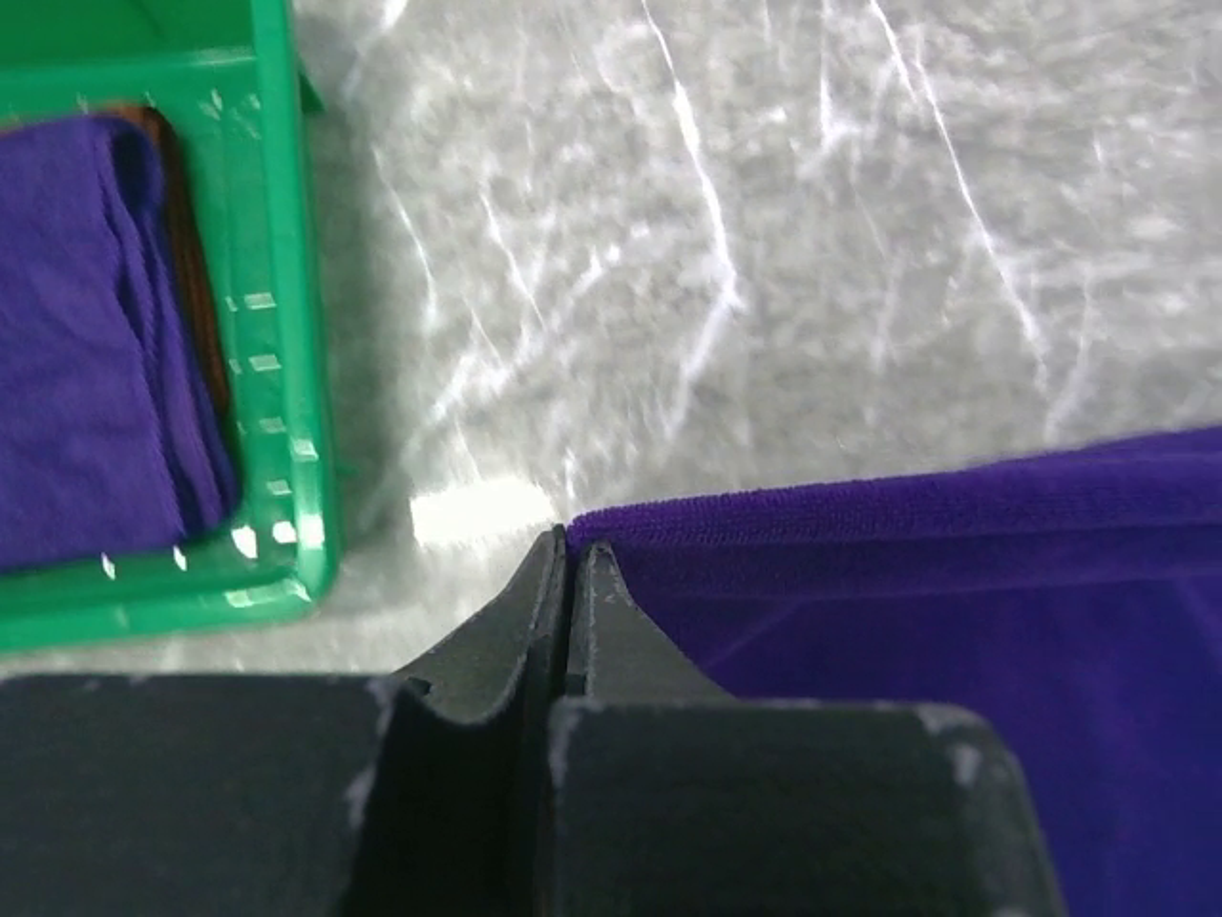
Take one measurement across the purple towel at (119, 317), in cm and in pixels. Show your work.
Actual size: about 15.6 cm
Edges: (119, 119), (119, 553)
Apparent size = 553 - 119 = 434 px
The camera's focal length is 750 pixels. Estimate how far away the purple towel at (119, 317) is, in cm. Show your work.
Depth = focal length * actual size / apparent size = 750 * 15.6 / 434 = 27.0 cm
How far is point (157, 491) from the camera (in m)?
0.26
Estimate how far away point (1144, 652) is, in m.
0.29
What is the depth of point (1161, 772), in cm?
28.7
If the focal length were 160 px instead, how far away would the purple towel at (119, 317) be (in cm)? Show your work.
Depth = focal length * actual size / apparent size = 160 * 15.6 / 434 = 5.8 cm
